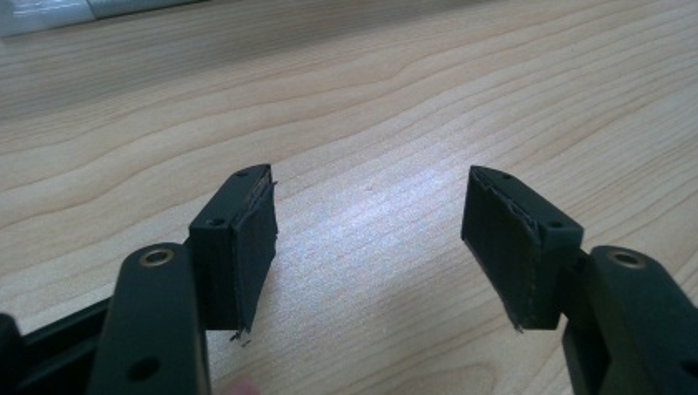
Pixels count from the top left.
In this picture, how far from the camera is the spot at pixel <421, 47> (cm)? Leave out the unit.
18.7

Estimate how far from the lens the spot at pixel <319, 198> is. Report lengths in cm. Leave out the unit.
13.7

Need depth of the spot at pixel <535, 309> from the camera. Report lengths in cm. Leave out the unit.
7.8

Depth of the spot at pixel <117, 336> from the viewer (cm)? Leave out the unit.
5.3

